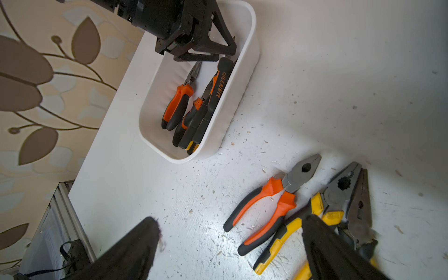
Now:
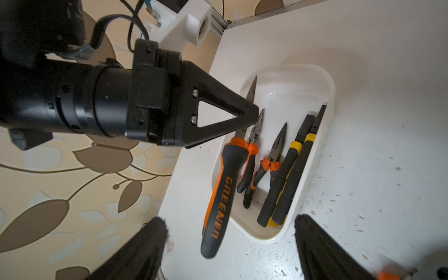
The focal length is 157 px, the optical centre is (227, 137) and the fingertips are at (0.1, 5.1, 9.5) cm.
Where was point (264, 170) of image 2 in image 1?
[196, 109]
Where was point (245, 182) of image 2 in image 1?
[175, 121]
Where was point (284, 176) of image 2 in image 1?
[208, 105]
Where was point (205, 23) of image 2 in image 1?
out of view
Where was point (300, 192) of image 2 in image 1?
[216, 114]
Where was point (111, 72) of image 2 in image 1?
out of view
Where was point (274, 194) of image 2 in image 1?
[197, 121]
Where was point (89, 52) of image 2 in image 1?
out of view
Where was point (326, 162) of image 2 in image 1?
[248, 101]
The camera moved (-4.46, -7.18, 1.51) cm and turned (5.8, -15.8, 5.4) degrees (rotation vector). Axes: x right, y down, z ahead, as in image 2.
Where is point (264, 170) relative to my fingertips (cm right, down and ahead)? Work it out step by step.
In image 1: (196, 109)
Lens distortion: small, but non-square pixels can throw off triangulation
Estimated depth ≈ 28.2 cm
Right of the camera ≈ 6.7 cm
Down from the camera ≈ 5.6 cm
From the fingertips = (right, down, depth) - fingertips = (6.7, 5.6, 28.2) - (0.1, 5.1, 9.5) = (6.6, 0.5, 18.7) cm
Between the fingers? no
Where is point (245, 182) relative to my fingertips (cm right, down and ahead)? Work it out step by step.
In image 1: (175, 121)
Lens distortion: small, but non-square pixels can throw off triangulation
Estimated depth ≈ 28.9 cm
Right of the camera ≈ 3.3 cm
Down from the camera ≈ 7.8 cm
From the fingertips = (right, down, depth) - fingertips = (3.3, 7.8, 28.9) - (0.1, 5.1, 9.5) = (3.2, 2.7, 19.4) cm
Between the fingers? no
